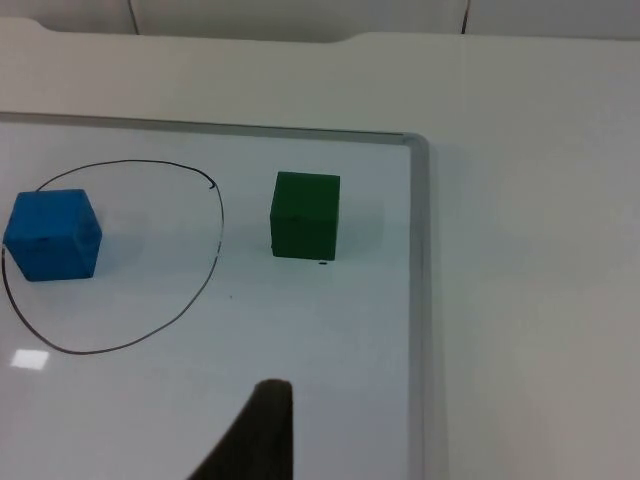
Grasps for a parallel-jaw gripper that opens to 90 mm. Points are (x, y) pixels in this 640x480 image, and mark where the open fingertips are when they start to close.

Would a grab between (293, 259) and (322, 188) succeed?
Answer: Yes

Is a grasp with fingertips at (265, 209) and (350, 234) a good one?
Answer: Yes

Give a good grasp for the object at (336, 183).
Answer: [[262, 218], [351, 224]]

